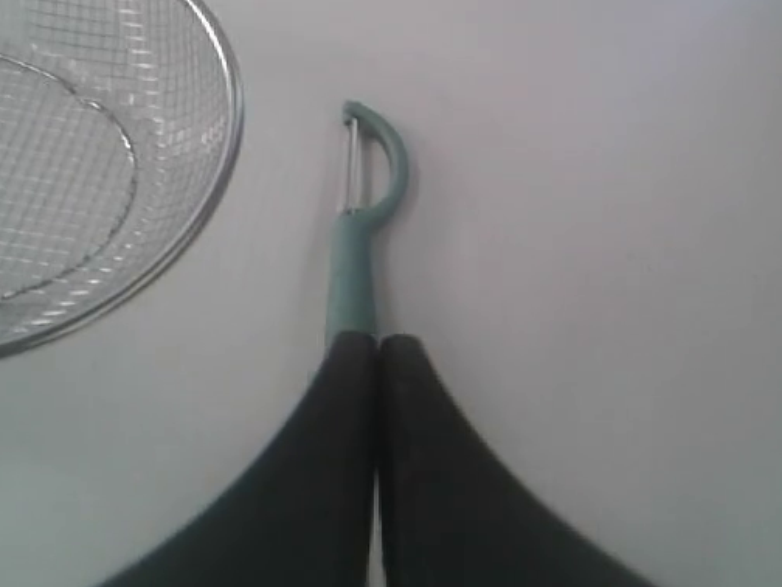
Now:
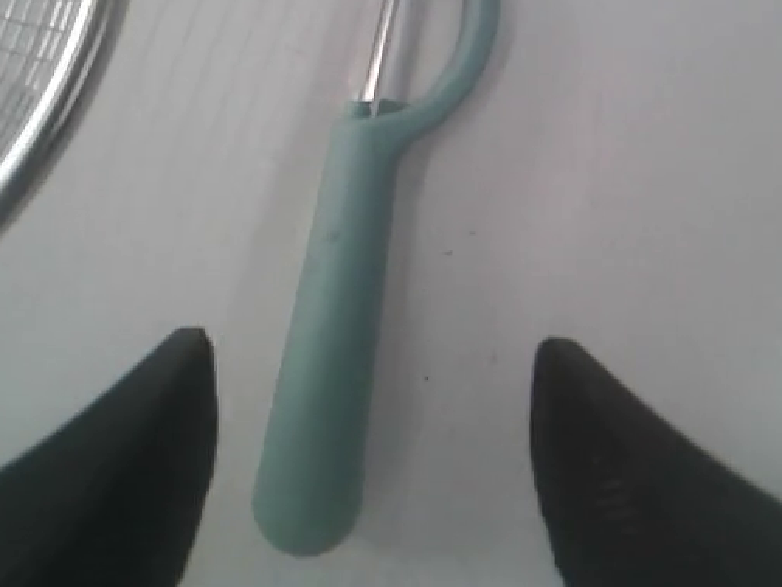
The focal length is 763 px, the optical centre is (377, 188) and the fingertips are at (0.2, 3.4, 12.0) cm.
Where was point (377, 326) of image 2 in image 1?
[376, 315]
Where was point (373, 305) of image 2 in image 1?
[370, 301]
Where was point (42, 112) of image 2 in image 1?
[214, 183]
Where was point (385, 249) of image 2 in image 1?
[371, 275]
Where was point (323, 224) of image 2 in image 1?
[336, 268]
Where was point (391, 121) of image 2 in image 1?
[363, 215]
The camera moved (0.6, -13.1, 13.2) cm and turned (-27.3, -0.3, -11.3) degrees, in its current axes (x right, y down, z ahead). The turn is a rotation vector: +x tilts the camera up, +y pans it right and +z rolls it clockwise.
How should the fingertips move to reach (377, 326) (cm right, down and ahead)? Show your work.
Same point in image 1: (376, 315)
Lens distortion: small
Without the rotation = (376, 315) rotated by (27.3, 0.3, 11.3) degrees = (392, -58)
Shift in y = -58 − 326 = -384 px
Pixels from centre = -58 − 188 = -246 px
Depth = (focal length × move down − pixels from centre × move ahead) ÷ shift = (763 × (-13.1) − (-246) × 13.2) ÷ (-384) = (-9995.3 − (-3247.2)) ÷ (-384) = -6748.1 ÷ (-384) = 17.6 cm
Right of the camera = (x − centre x) × depth ÷ focal length = (377 − 377) × 17.6 ÷ 763 = 0.0 cm
Down from the camera = (y − centre y) × depth ÷ focal length = (326 − 188) × 17.6 ÷ 763 = 3.2 cm
Offset = (right, down, depth) − fingertips = (0.0, 3.2, 17.6) − (0.2, 3.4, 12.0) = (-0.2, -0.2, 5.6) cm
Is that point where the fingertips would close? no
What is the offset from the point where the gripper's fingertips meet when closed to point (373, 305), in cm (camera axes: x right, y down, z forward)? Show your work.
Same point in image 1: (370, 301)
Lens distortion: small
Without the rotation = (370, 301) rotated by (27.3, 0.3, 11.3) degrees = (388, -74)
Shift in y = -74 − 305 = -379 px
Pixels from centre = -74 − 188 = -262 px
Depth = (focal length × move down − pixels from centre × move ahead) ÷ shift = (763 × (-13.1) − (-262) × 13.2) ÷ (-379) = (-9995.3 − (-3458.4)) ÷ (-379) = -6536.9 ÷ (-379) = 17.2 cm
Right of the camera = (x − centre x) × depth ÷ focal length = (373 − 377) × 17.2 ÷ 763 = -0.1 cm
Down from the camera = (y − centre y) × depth ÷ focal length = (305 − 188) × 17.2 ÷ 763 = 2.6 cm
Offset = (right, down, depth) − fingertips = (-0.1, 2.6, 17.2) − (0.2, 3.4, 12.0) = (-0.3, -0.8, 5.2) cm
Is that point where the fingertips would close? no
